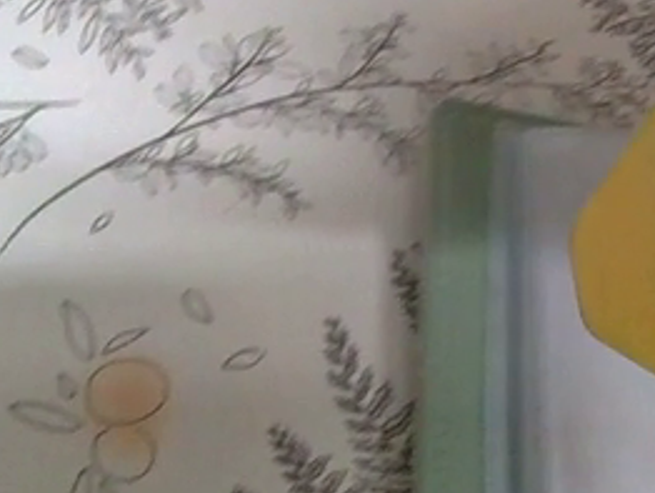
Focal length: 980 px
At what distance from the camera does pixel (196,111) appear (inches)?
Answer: about 7 inches
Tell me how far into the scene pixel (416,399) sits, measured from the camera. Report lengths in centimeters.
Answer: about 18 centimeters
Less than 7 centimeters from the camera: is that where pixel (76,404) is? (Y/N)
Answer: N
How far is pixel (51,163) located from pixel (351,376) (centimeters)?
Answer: about 6 centimeters
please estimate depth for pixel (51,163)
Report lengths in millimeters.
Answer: about 180 millimeters
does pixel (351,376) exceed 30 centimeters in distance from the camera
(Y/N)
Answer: N
